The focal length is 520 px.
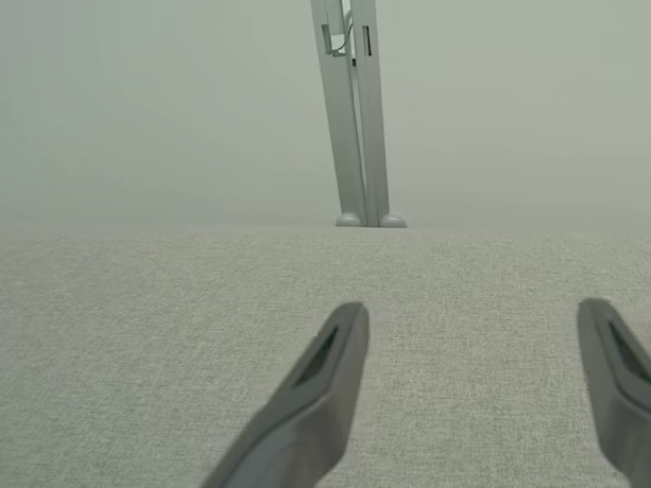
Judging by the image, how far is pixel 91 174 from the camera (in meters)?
0.907

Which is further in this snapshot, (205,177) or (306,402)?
(205,177)

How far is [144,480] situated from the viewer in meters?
0.277

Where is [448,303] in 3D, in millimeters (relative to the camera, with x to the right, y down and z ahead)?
(86, 42, 364)

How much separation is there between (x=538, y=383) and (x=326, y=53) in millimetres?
552

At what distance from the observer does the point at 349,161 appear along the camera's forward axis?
0.778 m

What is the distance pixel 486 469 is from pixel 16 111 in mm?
883

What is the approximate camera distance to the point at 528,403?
0.897ft

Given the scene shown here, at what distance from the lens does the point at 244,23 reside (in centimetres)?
72.5

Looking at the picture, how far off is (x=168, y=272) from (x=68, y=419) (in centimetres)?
15.4

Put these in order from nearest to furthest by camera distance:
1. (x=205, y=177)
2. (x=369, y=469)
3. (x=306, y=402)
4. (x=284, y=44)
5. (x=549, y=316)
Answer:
(x=306, y=402)
(x=369, y=469)
(x=549, y=316)
(x=284, y=44)
(x=205, y=177)

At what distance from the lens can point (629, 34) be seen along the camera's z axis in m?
0.591

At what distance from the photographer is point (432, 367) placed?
12.22 inches

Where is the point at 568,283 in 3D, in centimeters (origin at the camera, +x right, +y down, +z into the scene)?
(18.1, 2.9, 37.0)

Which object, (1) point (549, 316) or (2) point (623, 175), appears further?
(2) point (623, 175)

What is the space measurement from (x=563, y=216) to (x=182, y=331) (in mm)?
564

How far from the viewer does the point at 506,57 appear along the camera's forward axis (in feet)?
2.125

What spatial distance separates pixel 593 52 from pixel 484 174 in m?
0.211

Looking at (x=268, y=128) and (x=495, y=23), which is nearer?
(x=495, y=23)

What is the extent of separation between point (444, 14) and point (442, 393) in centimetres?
52.0

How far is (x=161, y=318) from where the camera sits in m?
0.392

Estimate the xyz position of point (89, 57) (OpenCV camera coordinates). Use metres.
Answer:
(-0.312, -0.252, 0.811)

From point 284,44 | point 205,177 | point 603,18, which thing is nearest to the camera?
point 603,18
